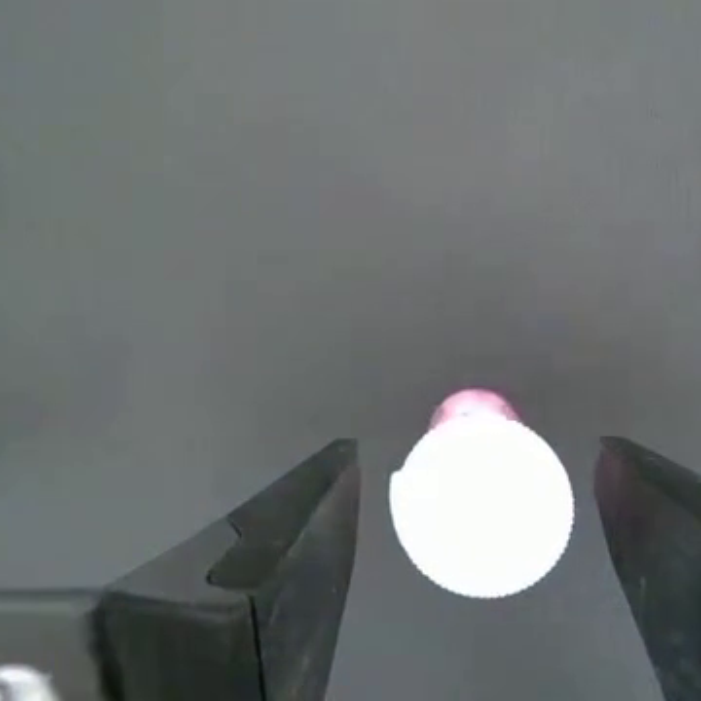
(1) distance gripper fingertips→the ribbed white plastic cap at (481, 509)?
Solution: From the end effector fingertips to the ribbed white plastic cap at (481, 509) it is 0.016 m.
